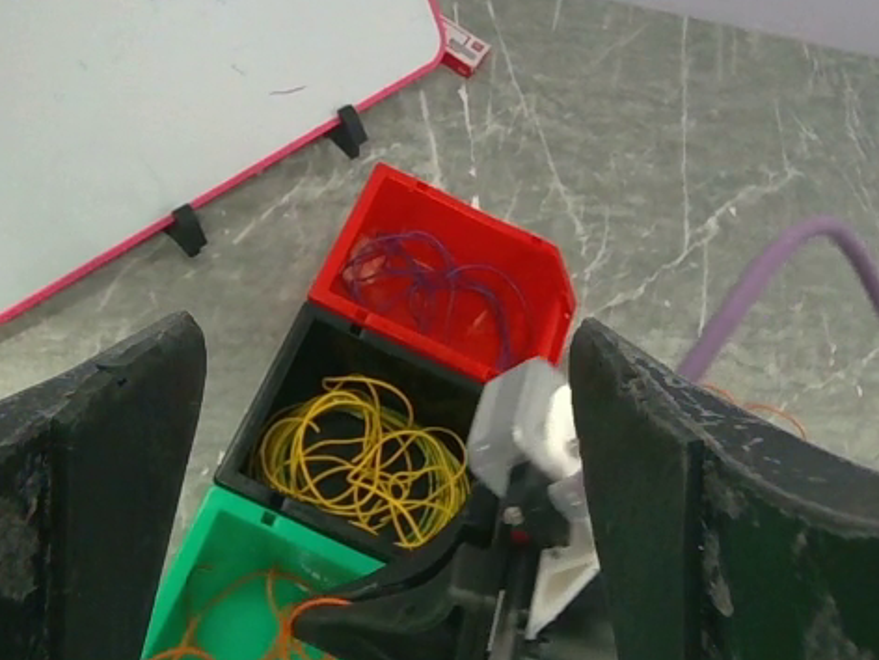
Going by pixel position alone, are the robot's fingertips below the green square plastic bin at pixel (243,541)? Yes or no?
No.
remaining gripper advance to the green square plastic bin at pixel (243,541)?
6.6 cm forward.
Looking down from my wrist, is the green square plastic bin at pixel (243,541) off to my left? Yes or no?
Yes.
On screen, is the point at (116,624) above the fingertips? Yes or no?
No.
